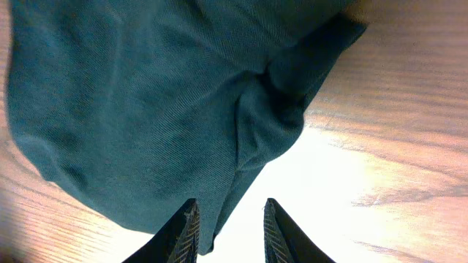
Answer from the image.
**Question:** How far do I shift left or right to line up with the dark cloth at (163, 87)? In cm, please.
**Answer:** left 4.1 cm

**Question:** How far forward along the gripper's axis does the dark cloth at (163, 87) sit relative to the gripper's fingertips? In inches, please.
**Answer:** 2.6 in

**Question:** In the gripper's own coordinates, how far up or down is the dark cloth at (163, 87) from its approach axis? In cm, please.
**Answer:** up 3.6 cm

